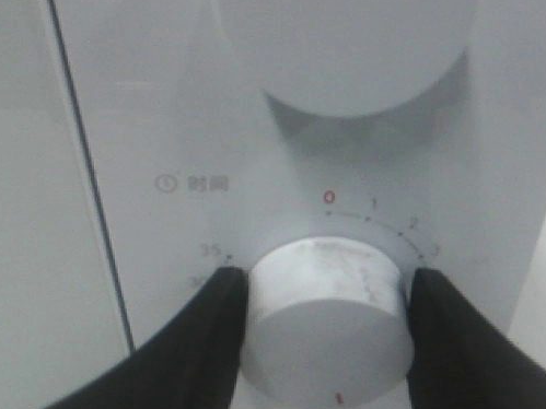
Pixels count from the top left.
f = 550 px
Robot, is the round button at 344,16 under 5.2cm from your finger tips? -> no
